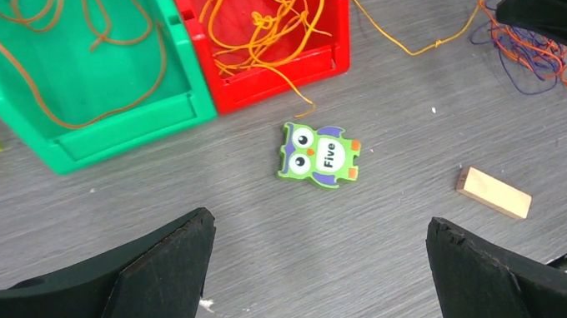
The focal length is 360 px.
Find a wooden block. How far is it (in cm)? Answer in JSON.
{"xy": [478, 184], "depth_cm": 34.8}
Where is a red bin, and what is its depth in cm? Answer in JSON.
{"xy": [239, 90], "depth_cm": 27.9}
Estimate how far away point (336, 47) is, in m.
0.296
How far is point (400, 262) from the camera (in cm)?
33.5
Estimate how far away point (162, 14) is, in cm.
23.9
